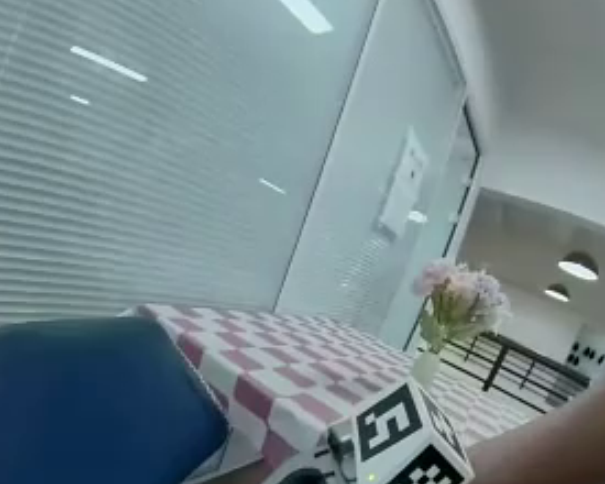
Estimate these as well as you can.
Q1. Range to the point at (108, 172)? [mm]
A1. 675 mm

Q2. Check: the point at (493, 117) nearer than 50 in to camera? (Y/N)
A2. N

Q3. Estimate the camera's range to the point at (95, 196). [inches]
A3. 25.9 in

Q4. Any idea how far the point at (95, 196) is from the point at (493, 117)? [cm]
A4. 317.2 cm

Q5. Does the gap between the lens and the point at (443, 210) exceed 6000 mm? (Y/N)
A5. N

